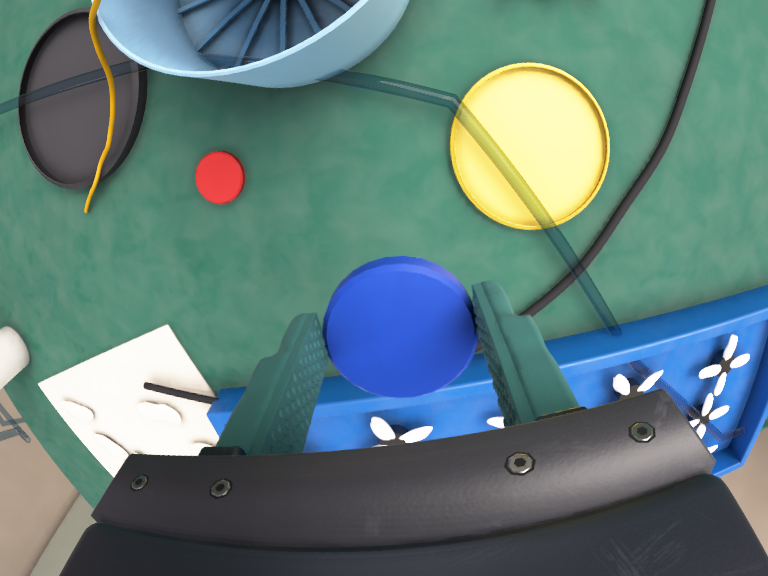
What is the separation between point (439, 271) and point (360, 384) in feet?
0.185

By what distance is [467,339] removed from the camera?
0.484ft

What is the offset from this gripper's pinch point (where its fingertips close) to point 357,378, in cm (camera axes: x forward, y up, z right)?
(0.5, -2.4, -1.6)

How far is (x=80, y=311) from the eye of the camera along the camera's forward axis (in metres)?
0.501

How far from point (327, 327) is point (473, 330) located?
0.055 m

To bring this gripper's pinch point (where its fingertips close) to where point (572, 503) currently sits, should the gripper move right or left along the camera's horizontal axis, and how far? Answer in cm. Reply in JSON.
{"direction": "right", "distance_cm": 2.0}

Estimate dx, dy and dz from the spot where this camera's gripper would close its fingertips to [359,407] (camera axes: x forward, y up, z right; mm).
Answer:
(308, -130, -34)

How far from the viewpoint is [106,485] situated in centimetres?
70.7

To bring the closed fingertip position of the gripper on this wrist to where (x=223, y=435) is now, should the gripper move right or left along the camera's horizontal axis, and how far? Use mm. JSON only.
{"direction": "left", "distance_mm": 47}

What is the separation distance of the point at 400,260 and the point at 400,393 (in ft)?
0.183

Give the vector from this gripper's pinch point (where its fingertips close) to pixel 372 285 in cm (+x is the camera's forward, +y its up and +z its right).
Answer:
(-1.2, 1.3, -0.9)

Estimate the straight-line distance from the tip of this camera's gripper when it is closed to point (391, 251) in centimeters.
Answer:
29.4

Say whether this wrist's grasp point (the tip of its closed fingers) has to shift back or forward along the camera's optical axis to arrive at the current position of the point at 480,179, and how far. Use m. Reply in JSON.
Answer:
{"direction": "forward", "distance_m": 0.248}

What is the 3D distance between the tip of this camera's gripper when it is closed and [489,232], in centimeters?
30.5

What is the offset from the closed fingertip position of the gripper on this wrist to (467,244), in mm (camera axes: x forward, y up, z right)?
(282, 61, 87)

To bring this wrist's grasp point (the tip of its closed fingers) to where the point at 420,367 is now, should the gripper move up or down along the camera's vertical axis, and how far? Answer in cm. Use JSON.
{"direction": "down", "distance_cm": 1.9}

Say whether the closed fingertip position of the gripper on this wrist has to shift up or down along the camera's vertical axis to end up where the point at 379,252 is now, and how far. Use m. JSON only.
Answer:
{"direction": "up", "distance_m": 0.052}

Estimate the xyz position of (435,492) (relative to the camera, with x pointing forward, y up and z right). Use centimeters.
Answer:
(5.3, -3.0, 0.8)

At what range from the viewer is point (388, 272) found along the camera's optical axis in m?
0.138

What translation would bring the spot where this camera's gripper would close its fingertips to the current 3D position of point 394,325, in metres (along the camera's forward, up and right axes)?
(-0.006, -0.001, -0.001)
